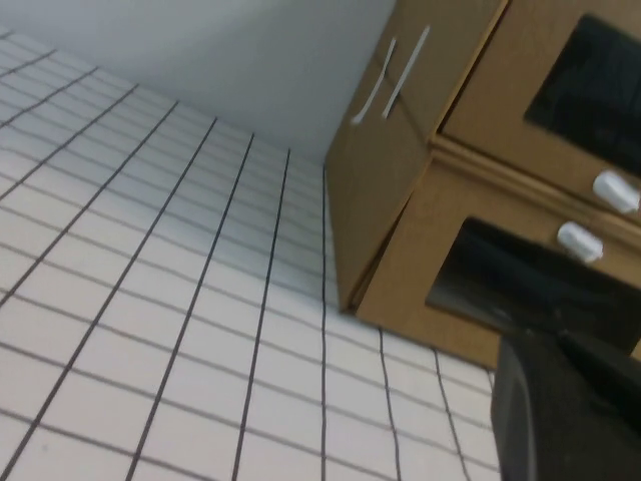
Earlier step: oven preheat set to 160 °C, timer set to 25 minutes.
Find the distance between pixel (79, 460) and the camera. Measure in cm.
26.8 centimeters

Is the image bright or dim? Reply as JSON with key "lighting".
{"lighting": "dim"}

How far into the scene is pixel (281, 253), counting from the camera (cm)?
51.2 centimeters

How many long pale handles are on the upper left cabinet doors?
There are two long pale handles.

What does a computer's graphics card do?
It processes and renders images for display on a screen.

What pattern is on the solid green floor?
It's not green; it's white with a dark grid.

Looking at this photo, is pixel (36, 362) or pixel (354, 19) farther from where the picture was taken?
pixel (354, 19)

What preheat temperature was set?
160 °C

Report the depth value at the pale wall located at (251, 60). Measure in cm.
68.8 centimeters

